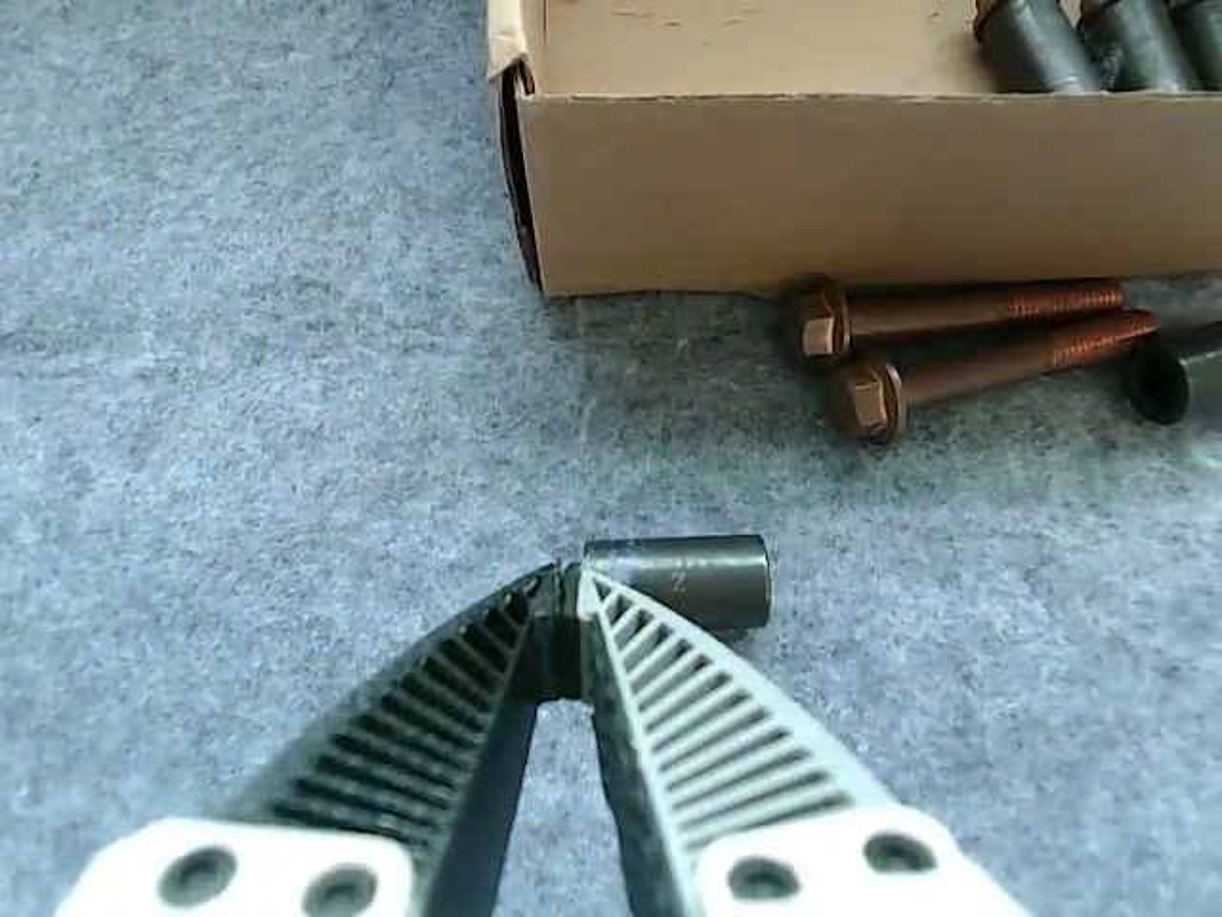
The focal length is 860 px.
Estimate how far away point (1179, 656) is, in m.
0.164
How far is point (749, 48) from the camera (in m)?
0.221
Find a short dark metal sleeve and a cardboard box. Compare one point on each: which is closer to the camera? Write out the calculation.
Short dark metal sleeve: at (1173, 371), depth ≈ 17.3 cm
Cardboard box: at (697, 144), depth ≈ 14.6 cm
Compare the depths: 14.6 < 17.3
Closer to the camera: cardboard box
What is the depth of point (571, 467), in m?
0.180
